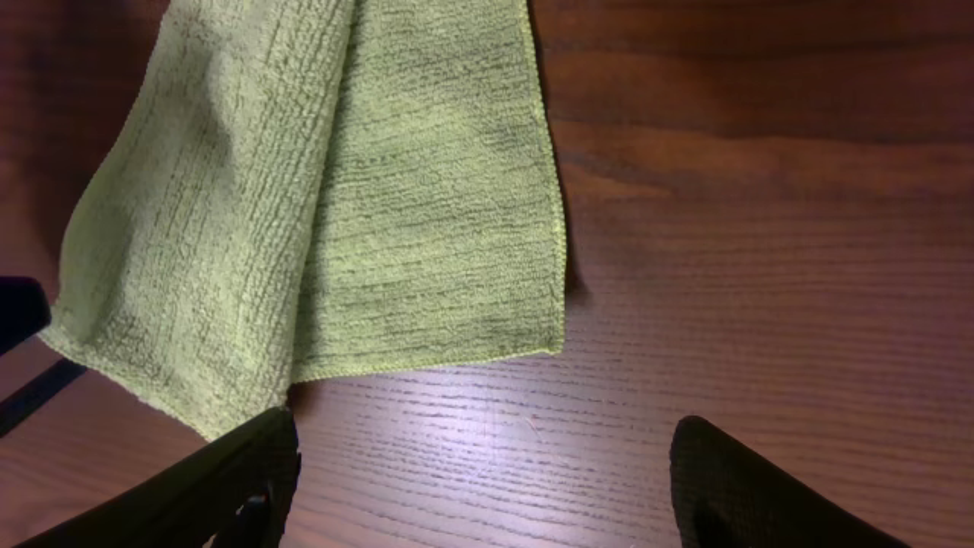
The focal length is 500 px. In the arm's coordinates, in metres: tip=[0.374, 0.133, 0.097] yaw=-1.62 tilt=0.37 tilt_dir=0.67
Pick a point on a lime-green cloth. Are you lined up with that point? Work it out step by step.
Lime-green cloth: pixel (315, 235)
Going straight down, the gripper lands at: (548, 325)
Error right in the picture ≈ -0.104 m
Error up in the picture ≈ 0.032 m
Picture right, in the arm's axes = (cos(yaw), sin(yaw)) = (cos(-1.62), sin(-1.62)) = (-0.049, -0.999)
Picture up, in the arm's axes = (-sin(yaw), cos(yaw)) = (0.999, -0.049)
Move = error right * picture right + error up * picture up = -0.104 * (-0.049, -0.999) + 0.032 * (0.999, -0.049) = (0.037, 0.102) m
Goal = tip + move = (0.374, 0.133) + (0.037, 0.102) = (0.411, 0.235) m
Distance to move = sqrt(0.037^2 + 0.102^2) = 0.109 m
Lined up (within 0.02 m)? 0.109 >= 0.02, so no
